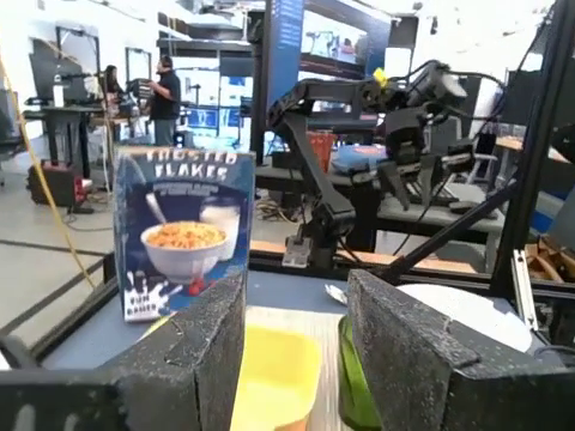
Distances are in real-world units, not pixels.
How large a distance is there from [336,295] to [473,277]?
1.025ft

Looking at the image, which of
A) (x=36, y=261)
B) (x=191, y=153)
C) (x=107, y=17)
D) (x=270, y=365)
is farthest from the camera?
(x=107, y=17)

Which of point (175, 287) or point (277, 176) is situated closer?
point (175, 287)

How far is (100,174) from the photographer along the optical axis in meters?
4.205

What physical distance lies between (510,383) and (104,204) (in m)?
3.851

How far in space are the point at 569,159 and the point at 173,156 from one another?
0.773 m

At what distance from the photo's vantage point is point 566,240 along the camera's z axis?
123.0 cm

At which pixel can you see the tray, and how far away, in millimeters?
(278,359), 476 millimeters

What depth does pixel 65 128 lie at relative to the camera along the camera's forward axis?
3.665m

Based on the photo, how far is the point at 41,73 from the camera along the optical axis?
11.677 feet

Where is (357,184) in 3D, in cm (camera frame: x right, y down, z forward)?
(19.2, -8.5, 108.8)

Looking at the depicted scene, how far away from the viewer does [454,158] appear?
58.8 cm

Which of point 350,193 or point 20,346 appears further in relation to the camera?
point 350,193

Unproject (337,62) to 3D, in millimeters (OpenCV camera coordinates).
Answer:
(149, -465, 1190)

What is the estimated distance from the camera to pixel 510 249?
2.497 feet

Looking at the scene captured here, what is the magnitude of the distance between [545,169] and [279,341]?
58.8cm

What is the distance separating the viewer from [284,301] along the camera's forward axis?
702 mm

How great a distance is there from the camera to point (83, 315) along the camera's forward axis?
0.585 meters
